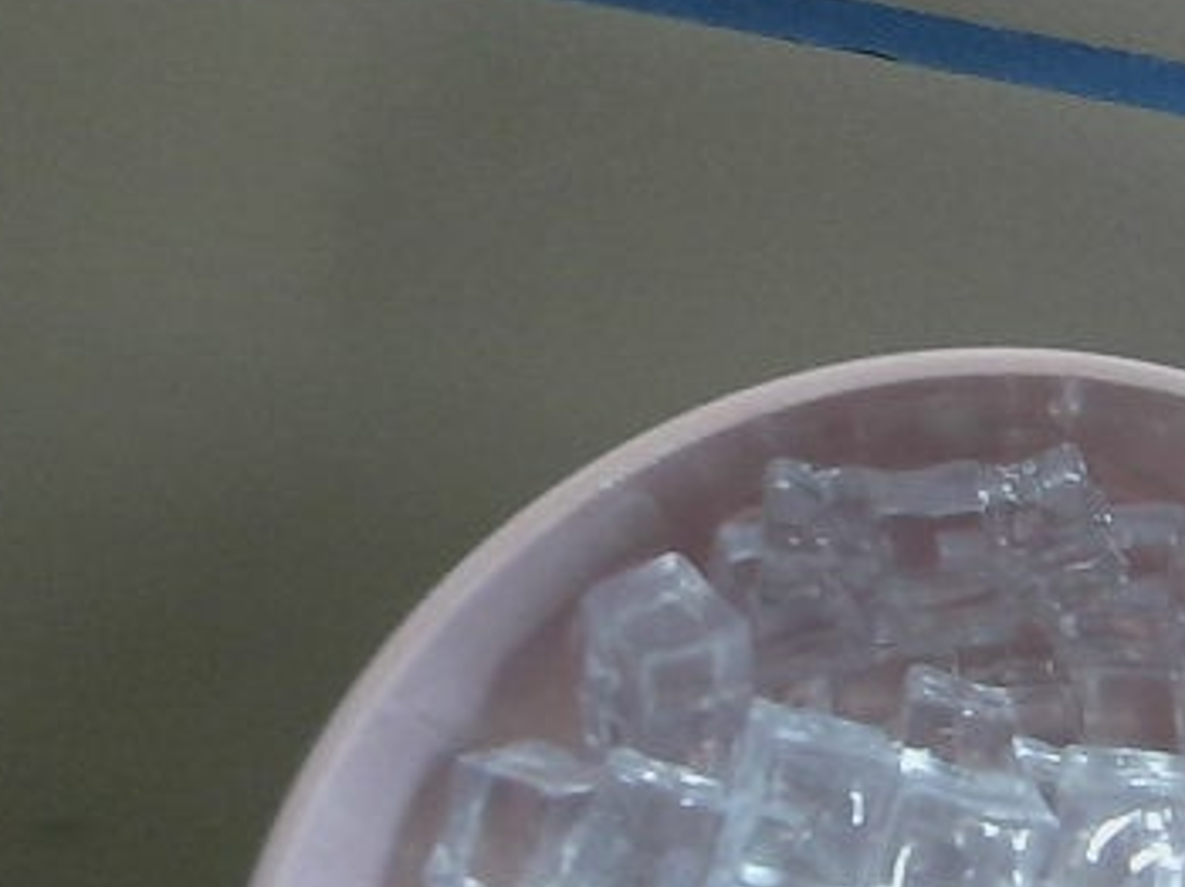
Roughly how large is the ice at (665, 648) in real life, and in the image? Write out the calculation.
True size ≈ 3.2 cm
Edge pixels: (665, 556), (665, 760)
Apparent size = 760 − 556 = 204 px
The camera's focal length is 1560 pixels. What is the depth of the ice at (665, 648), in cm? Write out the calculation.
Depth = focal length × true size / apparent size = 1560 × 3.2 / 204 = 24.5 cm
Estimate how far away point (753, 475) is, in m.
0.245
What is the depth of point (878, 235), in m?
0.299
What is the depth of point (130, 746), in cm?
28.9
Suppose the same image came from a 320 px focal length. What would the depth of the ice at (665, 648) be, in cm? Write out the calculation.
Depth = focal length × true size / apparent size = 320 × 3.2 / 204 = 5.0 cm
